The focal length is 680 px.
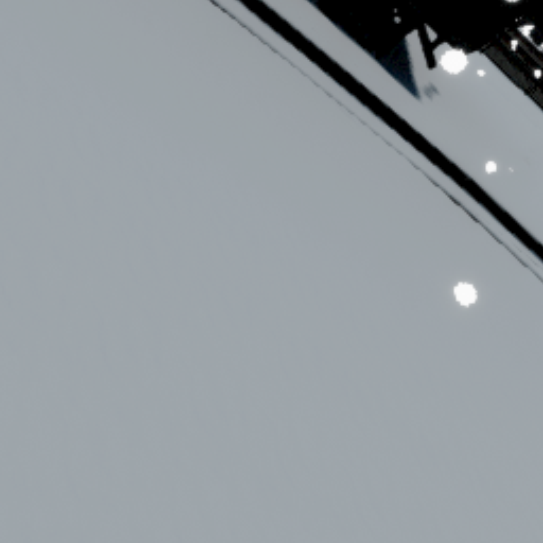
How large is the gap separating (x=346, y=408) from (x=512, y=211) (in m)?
5.59

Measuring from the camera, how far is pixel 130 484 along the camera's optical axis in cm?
345

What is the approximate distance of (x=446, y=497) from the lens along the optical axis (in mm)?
5333

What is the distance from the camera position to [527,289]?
29.8ft

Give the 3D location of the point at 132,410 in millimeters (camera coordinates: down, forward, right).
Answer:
(664, 3655, -723)

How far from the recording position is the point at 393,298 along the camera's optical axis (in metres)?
6.41

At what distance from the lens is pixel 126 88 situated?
16.6ft

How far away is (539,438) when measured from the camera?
696 centimetres

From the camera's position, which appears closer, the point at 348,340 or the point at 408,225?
the point at 348,340

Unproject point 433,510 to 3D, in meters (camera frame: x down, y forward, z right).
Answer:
(1.49, 5.15, 1.04)

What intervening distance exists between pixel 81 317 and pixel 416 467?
2.74 metres

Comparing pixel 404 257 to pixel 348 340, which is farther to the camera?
pixel 404 257

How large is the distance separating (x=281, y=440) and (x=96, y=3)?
3.72 m

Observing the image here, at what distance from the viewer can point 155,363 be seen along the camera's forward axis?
3.92m

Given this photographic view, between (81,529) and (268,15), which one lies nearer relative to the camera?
(81,529)

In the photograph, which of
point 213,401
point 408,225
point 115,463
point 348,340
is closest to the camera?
point 115,463

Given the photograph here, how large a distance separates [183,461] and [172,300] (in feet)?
3.08

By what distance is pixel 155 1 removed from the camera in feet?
20.3

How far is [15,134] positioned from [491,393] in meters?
4.84

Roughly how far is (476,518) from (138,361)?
292 cm

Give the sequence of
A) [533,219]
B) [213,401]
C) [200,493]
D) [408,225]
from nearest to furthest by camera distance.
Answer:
[200,493]
[213,401]
[408,225]
[533,219]

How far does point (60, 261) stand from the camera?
12.3ft

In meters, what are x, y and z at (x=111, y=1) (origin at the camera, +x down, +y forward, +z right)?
(-2.40, 5.59, -1.43)
